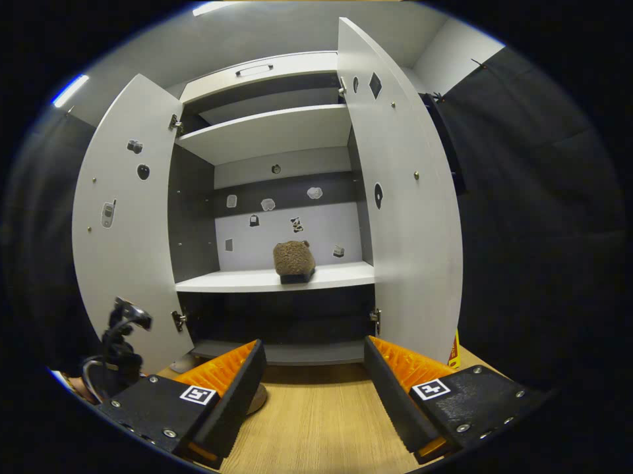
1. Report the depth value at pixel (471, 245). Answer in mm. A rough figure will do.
743 mm
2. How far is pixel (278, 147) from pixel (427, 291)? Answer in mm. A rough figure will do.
638 mm
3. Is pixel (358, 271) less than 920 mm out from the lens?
yes
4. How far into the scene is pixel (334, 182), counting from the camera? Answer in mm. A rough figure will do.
687 mm
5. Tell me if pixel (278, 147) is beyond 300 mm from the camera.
yes
